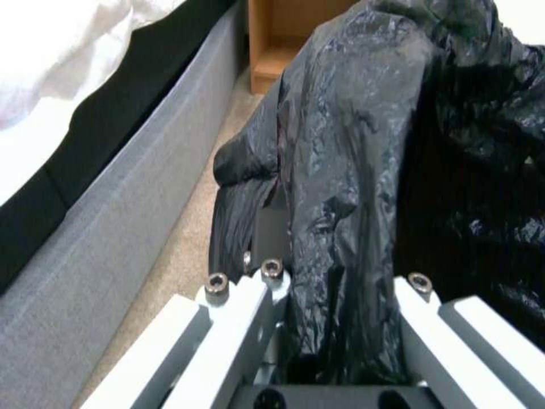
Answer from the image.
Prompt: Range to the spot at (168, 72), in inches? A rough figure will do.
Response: about 20 inches

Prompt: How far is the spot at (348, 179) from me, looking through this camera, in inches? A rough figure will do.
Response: about 4 inches

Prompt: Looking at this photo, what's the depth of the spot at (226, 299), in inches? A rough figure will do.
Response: about 4 inches

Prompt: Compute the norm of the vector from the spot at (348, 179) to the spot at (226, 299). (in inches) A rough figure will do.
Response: about 2 inches

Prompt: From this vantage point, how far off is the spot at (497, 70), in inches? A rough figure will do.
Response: about 6 inches

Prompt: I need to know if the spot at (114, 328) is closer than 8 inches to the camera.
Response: no

